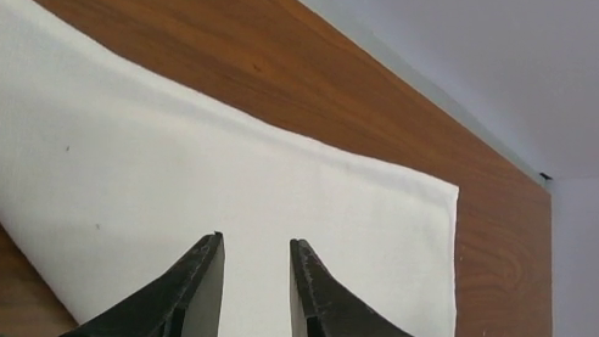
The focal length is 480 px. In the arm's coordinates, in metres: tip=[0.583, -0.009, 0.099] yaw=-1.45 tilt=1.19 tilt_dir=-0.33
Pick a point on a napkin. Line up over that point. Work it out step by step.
Napkin: pixel (251, 168)
Going straight down, the gripper lands at: (119, 245)
Offset right in the picture ≈ 0.079 m
Offset up in the picture ≈ 0.042 m
Picture right, in the arm's axes = (cos(yaw), sin(yaw)) = (cos(-1.45), sin(-1.45)) = (0.121, -0.993)
Picture up, in the arm's axes = (-sin(yaw), cos(yaw)) = (0.993, 0.121)
Move = offset right × picture right + offset up × picture up = 0.079 × (0.121, -0.993) + 0.042 × (0.993, 0.121) = (0.051, -0.073) m
Target = tip + move = (0.583, -0.009) + (0.051, -0.073) = (0.634, -0.082) m
Length of the move = √(0.051² + (-0.073)²) = 0.089 m
Already lined up (within 0.02 m)? 0.089 ≥ 0.02, so no
